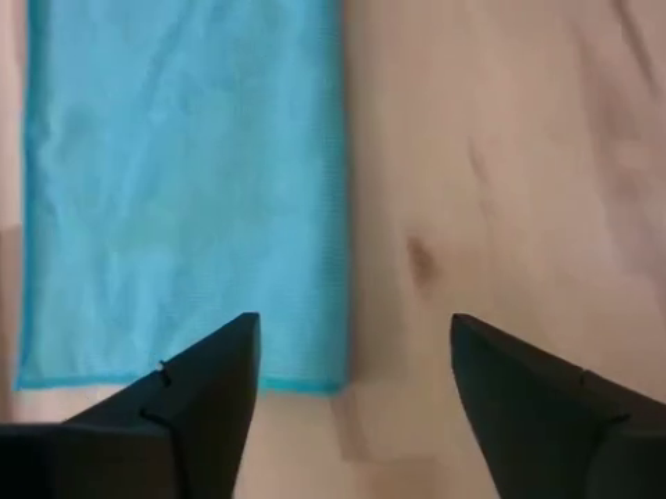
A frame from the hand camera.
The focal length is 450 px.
What's farther from the viewpoint: the point at [548, 237] or the point at [496, 365]?
A) the point at [496, 365]
B) the point at [548, 237]
B)
Report the depth value at the point at [140, 394].
A) 0.064m
B) 0.098m
A)
Please determine how far apart the point at [496, 365] and the point at [559, 379] are.
0.014m
Distance from camera: which is greater, the point at [595, 297] or the point at [465, 45]?
A) the point at [595, 297]
B) the point at [465, 45]
B)
Need to know the nearer one: the point at [559, 379] or the point at [638, 239].
A) the point at [559, 379]
B) the point at [638, 239]
A)
